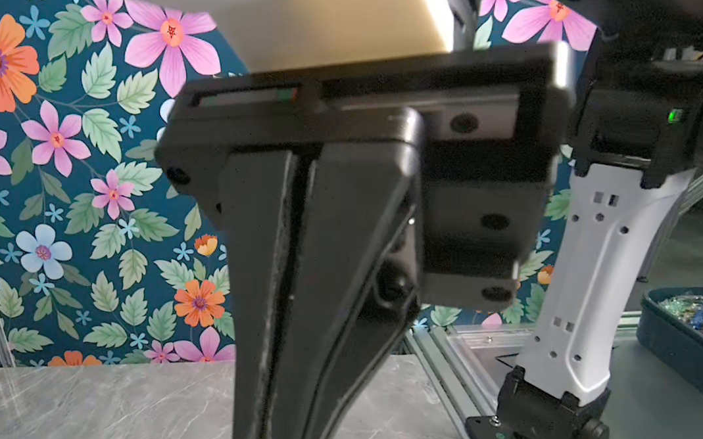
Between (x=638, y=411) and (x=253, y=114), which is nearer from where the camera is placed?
(x=253, y=114)

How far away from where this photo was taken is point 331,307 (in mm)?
101

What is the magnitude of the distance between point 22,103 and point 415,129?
2.212 ft

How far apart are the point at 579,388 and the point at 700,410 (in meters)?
0.371

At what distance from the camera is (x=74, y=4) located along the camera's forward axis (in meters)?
0.553

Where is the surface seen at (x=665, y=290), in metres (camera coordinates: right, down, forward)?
(0.498, 0.121, 0.861)

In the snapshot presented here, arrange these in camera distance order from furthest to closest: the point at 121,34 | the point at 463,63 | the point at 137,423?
1. the point at 121,34
2. the point at 137,423
3. the point at 463,63

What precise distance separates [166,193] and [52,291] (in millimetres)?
261

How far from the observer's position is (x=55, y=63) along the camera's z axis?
564 millimetres

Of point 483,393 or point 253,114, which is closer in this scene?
point 253,114

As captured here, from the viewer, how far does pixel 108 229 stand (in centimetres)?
64.3

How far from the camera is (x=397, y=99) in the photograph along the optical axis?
116 mm

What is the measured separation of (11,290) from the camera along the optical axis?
629 millimetres

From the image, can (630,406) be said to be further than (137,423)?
Yes

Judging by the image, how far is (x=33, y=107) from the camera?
0.570m

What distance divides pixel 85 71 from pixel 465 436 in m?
0.688

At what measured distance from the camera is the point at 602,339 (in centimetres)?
43.8

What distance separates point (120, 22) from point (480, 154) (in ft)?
1.998

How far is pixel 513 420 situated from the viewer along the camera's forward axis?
47.5 cm

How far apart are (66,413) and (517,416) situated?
0.573 metres

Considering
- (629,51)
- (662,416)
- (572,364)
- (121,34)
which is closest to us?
(629,51)

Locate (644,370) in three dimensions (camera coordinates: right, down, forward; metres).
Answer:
(0.427, 0.221, 0.761)

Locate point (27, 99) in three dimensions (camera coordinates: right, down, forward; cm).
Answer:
(-45.5, -16.2, 56.6)
